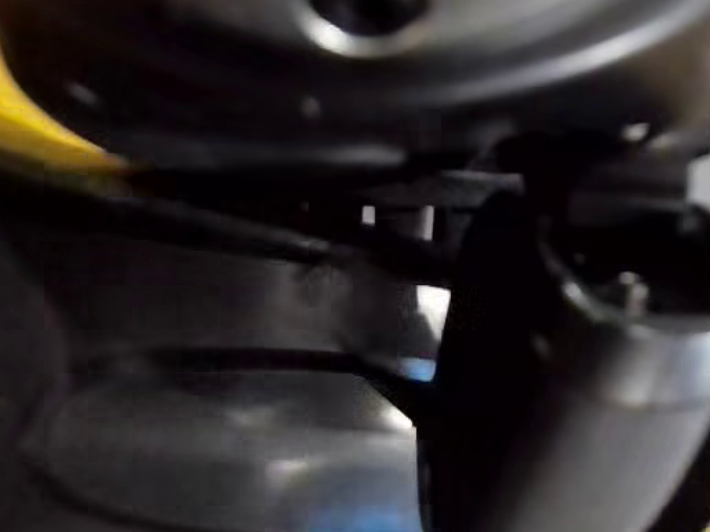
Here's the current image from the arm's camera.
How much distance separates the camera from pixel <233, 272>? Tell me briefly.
The camera is 10.6 centimetres from pixel <233, 272>.
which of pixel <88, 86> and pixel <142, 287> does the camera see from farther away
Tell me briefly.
pixel <142, 287>
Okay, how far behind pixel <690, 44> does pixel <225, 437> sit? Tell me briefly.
I'd say 8.0 centimetres.
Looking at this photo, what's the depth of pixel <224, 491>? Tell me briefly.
About 12.0 centimetres.
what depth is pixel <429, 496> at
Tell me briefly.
Looks like 6.6 centimetres.
